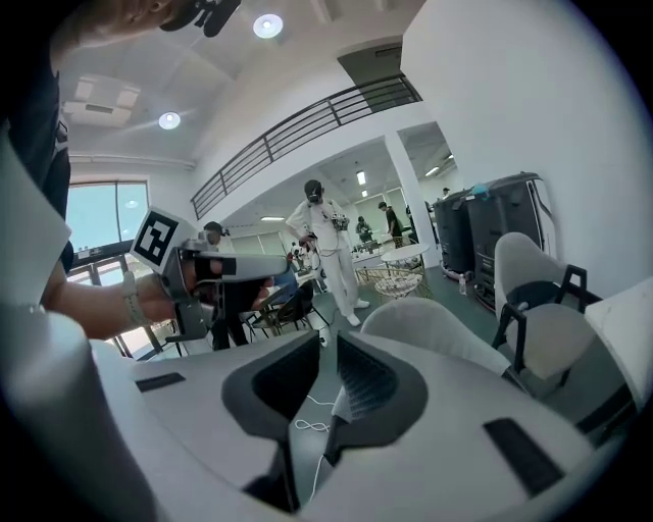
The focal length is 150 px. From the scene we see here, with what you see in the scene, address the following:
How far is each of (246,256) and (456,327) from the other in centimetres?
52.4

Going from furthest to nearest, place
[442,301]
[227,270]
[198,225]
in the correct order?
[198,225] > [442,301] > [227,270]

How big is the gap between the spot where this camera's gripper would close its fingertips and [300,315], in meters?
1.524

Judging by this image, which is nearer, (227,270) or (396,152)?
(227,270)

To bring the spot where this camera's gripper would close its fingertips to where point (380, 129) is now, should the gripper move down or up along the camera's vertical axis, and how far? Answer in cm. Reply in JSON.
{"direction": "up", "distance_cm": 218.0}

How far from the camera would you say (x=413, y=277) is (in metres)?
1.125

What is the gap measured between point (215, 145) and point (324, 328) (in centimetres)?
512.8

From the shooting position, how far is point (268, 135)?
2684 mm

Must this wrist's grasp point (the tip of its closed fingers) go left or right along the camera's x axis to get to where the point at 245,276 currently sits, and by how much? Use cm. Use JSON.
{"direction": "left", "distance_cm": 8.6}

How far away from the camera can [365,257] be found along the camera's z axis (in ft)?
8.855

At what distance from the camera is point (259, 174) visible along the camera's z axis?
2800 millimetres

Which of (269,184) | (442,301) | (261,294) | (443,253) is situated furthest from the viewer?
(269,184)

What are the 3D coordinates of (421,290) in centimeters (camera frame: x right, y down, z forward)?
(125.5, 44.4, 186.0)

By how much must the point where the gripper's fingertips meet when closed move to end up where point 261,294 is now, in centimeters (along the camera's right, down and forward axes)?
(-8.6, -0.1, 9.6)

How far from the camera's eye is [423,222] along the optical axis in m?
2.281

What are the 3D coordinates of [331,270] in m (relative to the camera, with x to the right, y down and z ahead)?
(0.029, 0.153, 1.716)

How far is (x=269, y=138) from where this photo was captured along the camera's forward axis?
2.697 meters

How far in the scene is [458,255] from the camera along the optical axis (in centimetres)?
157.8

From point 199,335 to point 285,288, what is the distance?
5.688 feet

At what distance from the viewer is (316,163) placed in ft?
8.171

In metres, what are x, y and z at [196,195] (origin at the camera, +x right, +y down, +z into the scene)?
(-3.935, -1.847, 3.567)

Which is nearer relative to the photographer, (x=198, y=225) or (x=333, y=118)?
(x=333, y=118)

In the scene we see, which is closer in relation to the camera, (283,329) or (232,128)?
(283,329)

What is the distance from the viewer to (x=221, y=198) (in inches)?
132.00

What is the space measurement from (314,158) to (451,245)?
2555mm

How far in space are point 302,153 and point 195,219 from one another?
3845mm

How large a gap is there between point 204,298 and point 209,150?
5.333 metres
